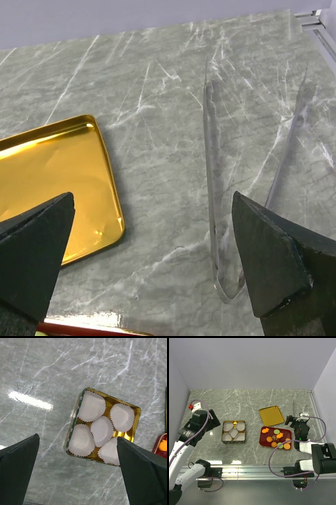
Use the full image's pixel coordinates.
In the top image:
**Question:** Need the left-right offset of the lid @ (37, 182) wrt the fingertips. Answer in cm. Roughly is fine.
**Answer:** left 13

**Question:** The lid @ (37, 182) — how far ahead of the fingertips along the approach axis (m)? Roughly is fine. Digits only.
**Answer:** 0.10

